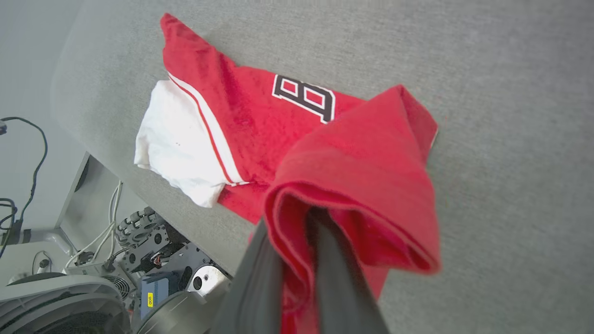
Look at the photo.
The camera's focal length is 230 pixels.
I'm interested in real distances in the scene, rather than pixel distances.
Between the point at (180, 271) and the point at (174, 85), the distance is 483 mm.
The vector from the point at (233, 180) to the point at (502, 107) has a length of 211 mm.
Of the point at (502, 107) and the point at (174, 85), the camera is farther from the point at (174, 85).
